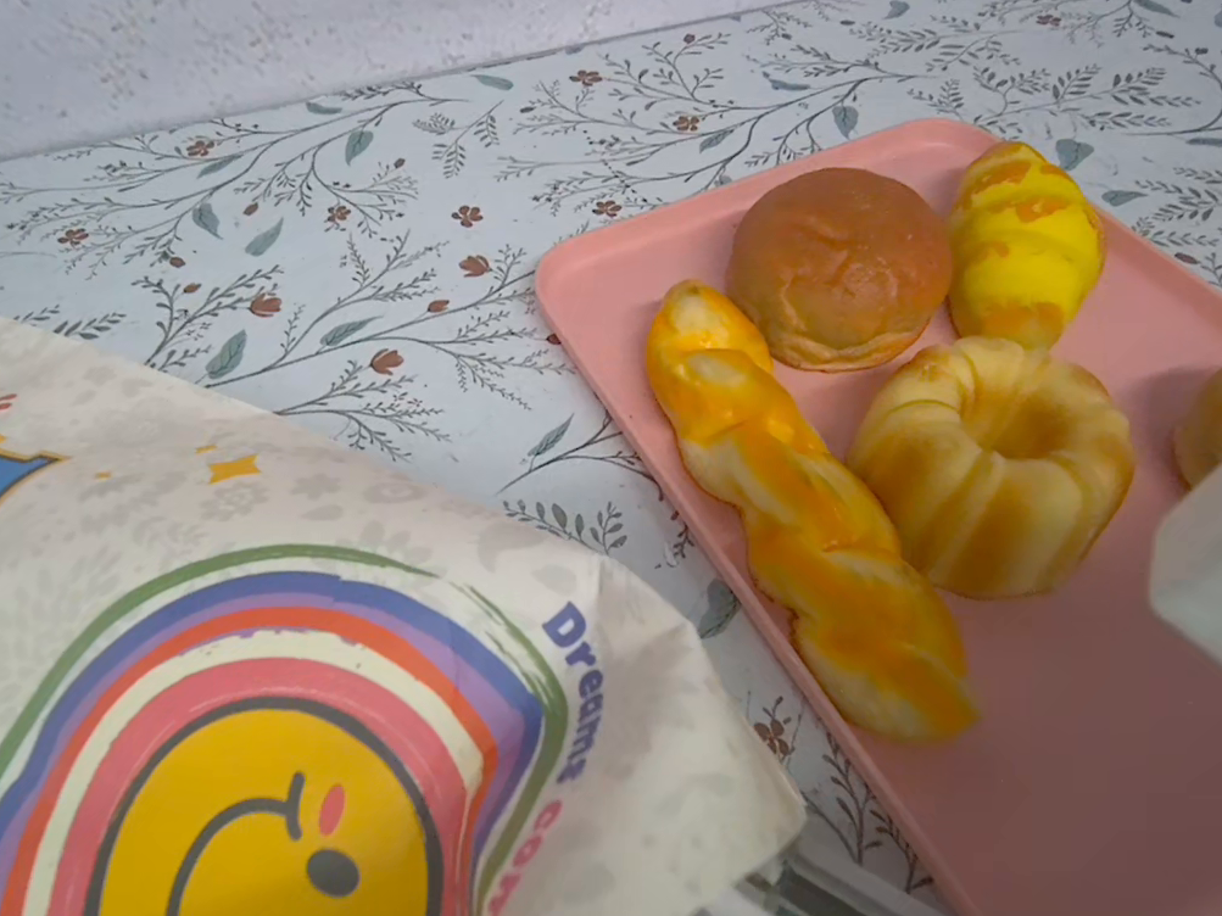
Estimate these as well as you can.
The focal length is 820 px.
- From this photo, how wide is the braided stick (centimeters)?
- Roughly 4.7 cm.
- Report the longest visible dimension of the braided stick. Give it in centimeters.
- Roughly 19.1 cm.
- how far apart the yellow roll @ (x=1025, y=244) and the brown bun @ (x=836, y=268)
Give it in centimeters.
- Roughly 8.9 cm.
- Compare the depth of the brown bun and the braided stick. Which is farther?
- The brown bun.
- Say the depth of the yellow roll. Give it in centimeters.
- Roughly 35.2 cm.
